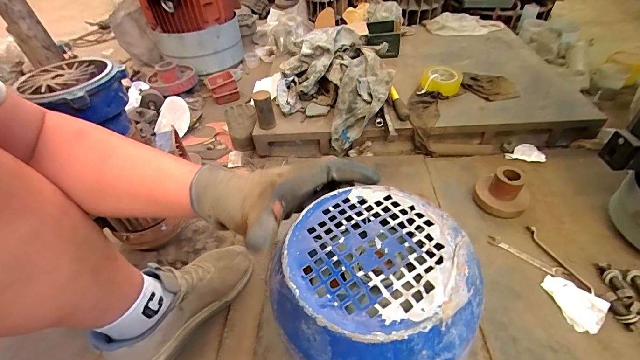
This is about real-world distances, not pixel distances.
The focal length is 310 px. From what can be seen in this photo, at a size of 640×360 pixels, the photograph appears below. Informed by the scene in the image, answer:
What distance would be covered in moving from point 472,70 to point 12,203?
119.3 cm

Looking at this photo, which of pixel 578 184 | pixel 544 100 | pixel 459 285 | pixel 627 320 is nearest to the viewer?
pixel 459 285

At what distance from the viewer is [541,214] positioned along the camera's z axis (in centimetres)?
73.7

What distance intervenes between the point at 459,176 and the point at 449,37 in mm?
724

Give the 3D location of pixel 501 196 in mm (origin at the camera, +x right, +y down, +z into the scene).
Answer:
(425, 39, 735)

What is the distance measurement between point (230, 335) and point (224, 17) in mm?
1248

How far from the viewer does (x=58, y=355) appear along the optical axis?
0.591 meters

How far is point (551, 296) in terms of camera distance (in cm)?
60.2

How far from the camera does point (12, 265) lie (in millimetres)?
274

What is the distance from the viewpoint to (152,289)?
0.507m

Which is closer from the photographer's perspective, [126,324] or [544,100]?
[126,324]

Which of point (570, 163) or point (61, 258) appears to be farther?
point (570, 163)

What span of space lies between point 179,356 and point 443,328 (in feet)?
1.853

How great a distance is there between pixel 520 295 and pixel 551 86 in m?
0.681

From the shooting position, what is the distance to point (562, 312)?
0.585m

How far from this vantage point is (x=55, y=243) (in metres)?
0.311

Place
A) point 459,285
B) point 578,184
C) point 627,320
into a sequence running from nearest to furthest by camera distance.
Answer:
point 459,285 → point 627,320 → point 578,184

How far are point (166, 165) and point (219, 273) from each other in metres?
0.322

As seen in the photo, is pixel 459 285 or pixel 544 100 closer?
pixel 459 285

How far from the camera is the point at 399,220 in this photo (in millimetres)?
251

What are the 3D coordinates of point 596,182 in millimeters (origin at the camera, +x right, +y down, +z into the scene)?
(713, 7, 807)

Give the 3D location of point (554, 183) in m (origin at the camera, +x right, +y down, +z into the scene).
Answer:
(0.606, 0.009, 0.810)

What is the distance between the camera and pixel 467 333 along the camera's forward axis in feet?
0.679
